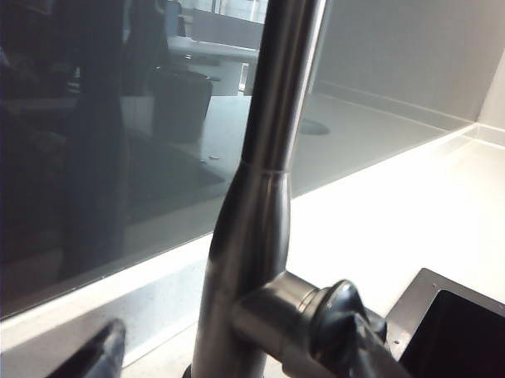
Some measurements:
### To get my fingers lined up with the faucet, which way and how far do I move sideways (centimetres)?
right by 0.3 cm

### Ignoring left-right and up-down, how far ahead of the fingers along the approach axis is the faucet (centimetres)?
5.9 cm

